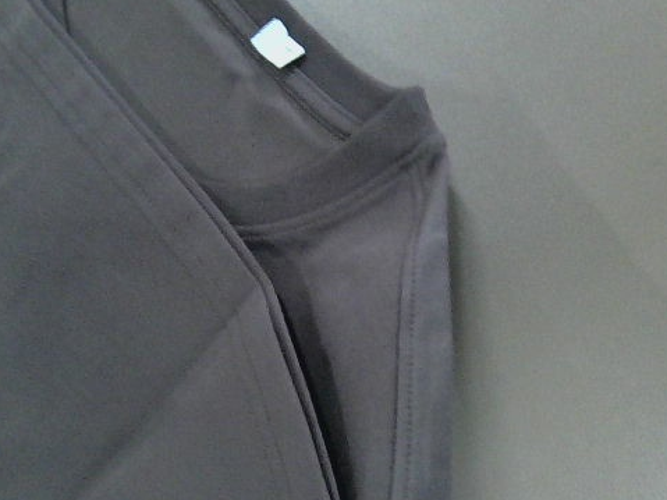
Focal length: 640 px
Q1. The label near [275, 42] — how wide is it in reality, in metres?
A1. 0.013 m

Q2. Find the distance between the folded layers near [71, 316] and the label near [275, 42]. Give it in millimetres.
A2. 138 mm

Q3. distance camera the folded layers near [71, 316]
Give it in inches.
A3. 10.6 in

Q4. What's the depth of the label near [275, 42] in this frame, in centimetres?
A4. 24.2 cm

